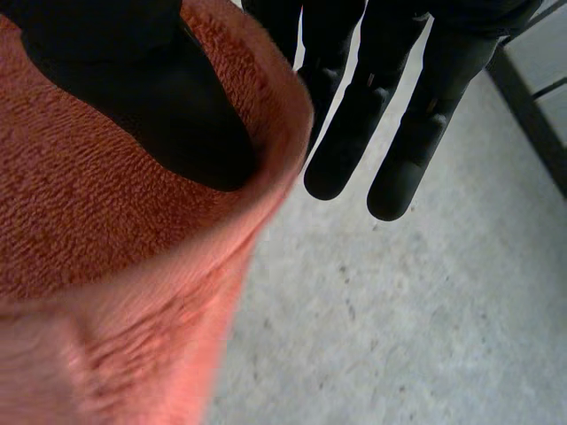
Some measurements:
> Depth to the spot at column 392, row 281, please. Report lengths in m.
0.717
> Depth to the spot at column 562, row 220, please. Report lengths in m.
1.105
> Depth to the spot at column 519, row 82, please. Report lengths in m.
1.124
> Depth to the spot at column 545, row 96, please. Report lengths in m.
1.085
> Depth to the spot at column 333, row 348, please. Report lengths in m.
0.611
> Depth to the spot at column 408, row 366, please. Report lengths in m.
0.673
